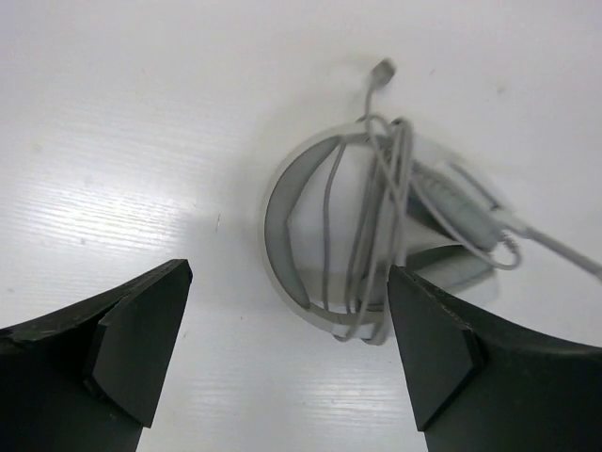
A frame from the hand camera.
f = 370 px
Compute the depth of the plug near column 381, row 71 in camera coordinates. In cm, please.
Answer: About 34.9 cm
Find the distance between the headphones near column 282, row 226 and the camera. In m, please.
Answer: About 0.297 m
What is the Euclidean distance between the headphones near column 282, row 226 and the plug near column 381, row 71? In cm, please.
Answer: About 18.1 cm
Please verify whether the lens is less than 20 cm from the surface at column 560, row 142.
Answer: No
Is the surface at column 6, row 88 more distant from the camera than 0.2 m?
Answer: Yes
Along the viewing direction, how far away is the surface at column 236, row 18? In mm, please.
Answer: About 319 mm
